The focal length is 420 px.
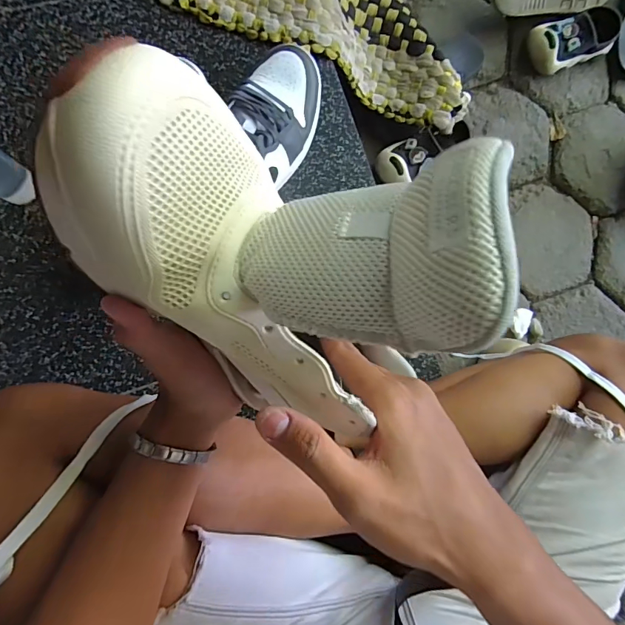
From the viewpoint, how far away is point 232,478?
0.364 meters

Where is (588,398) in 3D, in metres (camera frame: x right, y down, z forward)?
(0.278, 0.084, 0.423)

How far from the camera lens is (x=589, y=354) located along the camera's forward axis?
43.7cm

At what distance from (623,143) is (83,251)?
92.0 cm

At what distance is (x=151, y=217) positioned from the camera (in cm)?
16.3

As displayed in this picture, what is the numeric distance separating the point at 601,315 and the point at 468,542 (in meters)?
0.677

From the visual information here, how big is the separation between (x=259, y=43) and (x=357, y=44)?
0.169m

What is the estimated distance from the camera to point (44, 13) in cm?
53.5

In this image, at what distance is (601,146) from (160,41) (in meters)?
0.758

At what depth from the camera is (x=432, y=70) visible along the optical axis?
63.9 centimetres

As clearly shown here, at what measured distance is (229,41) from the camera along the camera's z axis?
0.547 metres

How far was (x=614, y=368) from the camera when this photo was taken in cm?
42.5

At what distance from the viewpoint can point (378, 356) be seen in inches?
12.79

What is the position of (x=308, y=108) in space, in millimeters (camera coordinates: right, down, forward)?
(-3, -257, 514)

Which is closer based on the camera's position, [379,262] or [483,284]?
[483,284]

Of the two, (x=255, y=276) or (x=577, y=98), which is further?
(x=577, y=98)

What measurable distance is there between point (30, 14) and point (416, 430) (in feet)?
2.236

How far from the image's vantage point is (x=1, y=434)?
1.058 ft

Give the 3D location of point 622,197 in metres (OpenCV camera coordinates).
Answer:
(0.571, -0.214, 0.747)

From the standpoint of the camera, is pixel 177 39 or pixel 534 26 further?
pixel 534 26

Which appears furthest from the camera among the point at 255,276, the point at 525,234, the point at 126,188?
the point at 525,234

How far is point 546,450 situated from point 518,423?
33 mm

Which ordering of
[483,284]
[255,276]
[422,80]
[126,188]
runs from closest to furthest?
[483,284] → [126,188] → [255,276] → [422,80]
